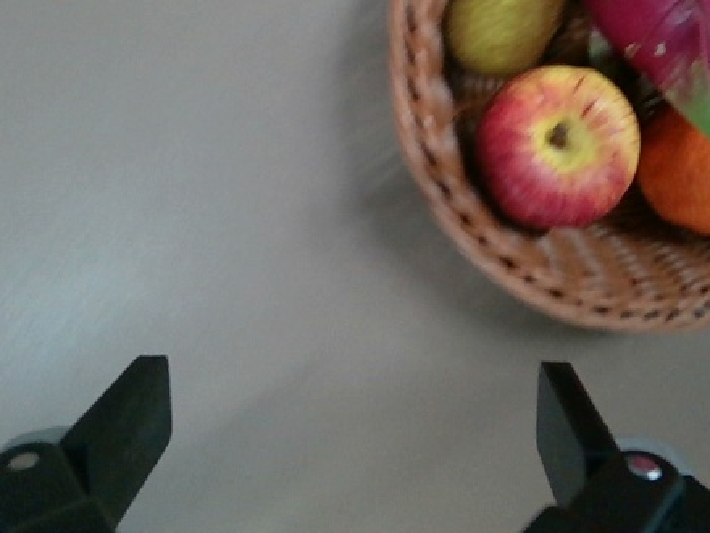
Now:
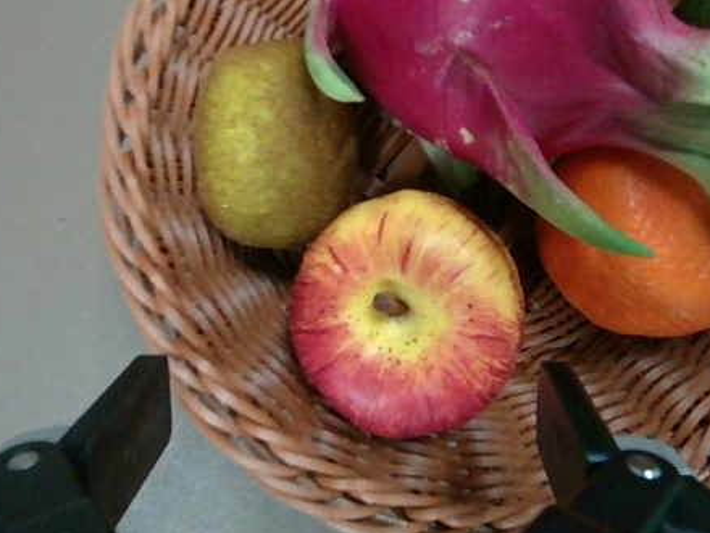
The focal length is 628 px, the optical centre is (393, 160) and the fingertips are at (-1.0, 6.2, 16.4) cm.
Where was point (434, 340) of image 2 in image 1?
[582, 166]
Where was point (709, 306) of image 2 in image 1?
out of view
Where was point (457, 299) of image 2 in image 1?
[608, 147]
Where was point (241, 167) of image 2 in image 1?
[502, 7]
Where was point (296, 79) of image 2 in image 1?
out of view
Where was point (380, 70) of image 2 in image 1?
out of view
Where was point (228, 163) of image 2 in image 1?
[493, 1]
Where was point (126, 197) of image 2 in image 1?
out of view
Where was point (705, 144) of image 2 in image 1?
out of view
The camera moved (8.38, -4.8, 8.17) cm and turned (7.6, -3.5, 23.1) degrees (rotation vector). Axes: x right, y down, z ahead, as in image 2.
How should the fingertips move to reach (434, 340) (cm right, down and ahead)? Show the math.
Same point in image 1: (582, 166)
Lens distortion: small
Corrected for the turn = (582, 166) rotated by (-7.6, 3.5, -23.1) degrees = (628, 164)
Shift in x = 628 - 434 = 194 px
Pixels from centre = 628 - 393 = 235 px
Depth = (focal length * move right - pixels from centre * move ahead) / shift = (628 * 8.38 - 235 * 8.17) / 194 = (5262.64 - 1919.95) / 194 = 3342.69 / 194 = 17.2 cm
Right of the camera = (x - centre x) * depth / focal length = (434 - 393) * 17.2 / 628 = 1.1 cm
Down from the camera = (y - centre y) * depth / focal length = (340 - 160) * 17.2 / 628 = 4.9 cm
From the fingertips = (right, down, depth) - fingertips = (1.1, 4.9, 17.2) - (-1.0, 6.2, 16.4) = (2.1, -1.3, 0.8) cm
Would closing now pinch that exact spot? maybe
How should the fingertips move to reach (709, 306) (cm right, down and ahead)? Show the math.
Same point in image 1: out of view, so can't triangulate
Depth by eye: about 17.5 cm
Right of the camera = (x - centre x) * depth / focal length = (709 - 393) * 17.5 / 628 = 8.8 cm
Down from the camera = (y - centre y) * depth / focal length = (306 - 160) * 17.5 / 628 = 4.1 cm
From the fingertips = (right, down, depth) - fingertips = (8.8, 4.1, 17.5) - (-1.0, 6.2, 16.4) = (9.8, -2.1, 1.1) cm
Would closing now pinch that exact spot? no
